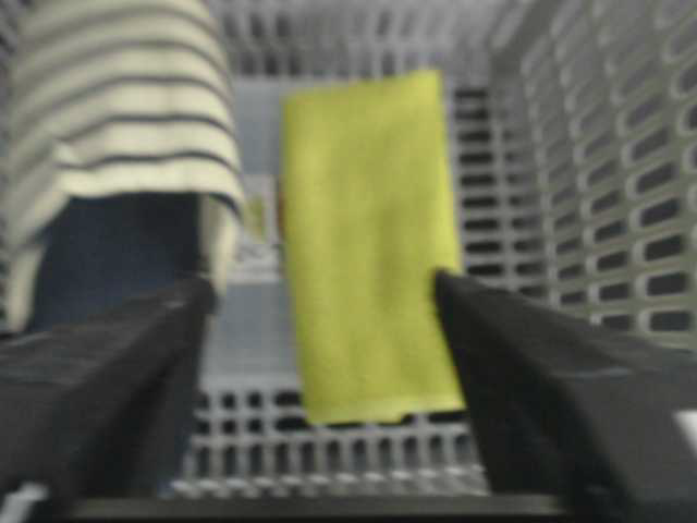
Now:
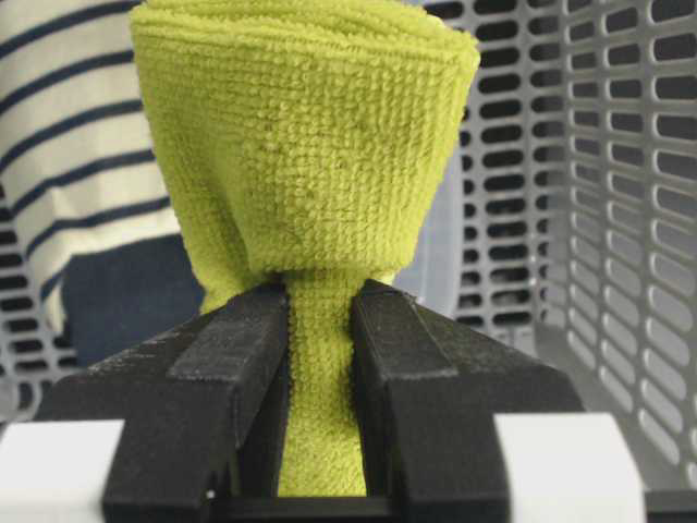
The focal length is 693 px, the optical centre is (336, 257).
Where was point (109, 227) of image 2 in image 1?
[107, 173]
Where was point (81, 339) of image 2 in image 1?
[49, 292]
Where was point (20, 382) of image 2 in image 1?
out of view
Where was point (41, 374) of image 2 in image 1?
out of view
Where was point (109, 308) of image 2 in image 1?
[87, 259]
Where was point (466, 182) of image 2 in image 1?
hidden
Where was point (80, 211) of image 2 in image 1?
[80, 158]
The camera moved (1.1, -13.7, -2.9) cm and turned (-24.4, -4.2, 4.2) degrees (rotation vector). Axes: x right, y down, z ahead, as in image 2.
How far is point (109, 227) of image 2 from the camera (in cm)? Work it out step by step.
Match in image 1: (107, 173)
Lens distortion: small
Corrected for the turn = (107, 173) rotated by (24.4, 4.2, -4.2) degrees = (114, -139)
Disparity in y = -139 - 227 = -366 px
Pixels from centre = -139 - 257 = -396 px
Depth = (focal length * move down - pixels from centre * move ahead) / disparity = (693 * (-13.7) - (-396) * (-2.9)) / (-366) = (-9494.1 - 1148.4) / (-366) = -10642.5 / (-366) = 29.1 cm
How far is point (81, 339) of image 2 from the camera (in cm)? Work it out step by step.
Match in image 1: (49, 292)
Lens distortion: small
Corrected for the turn = (49, 292) rotated by (24.4, 4.2, -4.2) degrees = (83, 8)
Disparity in y = 8 - 339 = -331 px
Pixels from centre = 8 - 257 = -249 px
Depth = (focal length * move down - pixels from centre * move ahead) / disparity = (693 * (-13.7) - (-249) * (-2.9)) / (-331) = (-9494.1 - 722.1) / (-331) = -10216.2 / (-331) = 30.9 cm
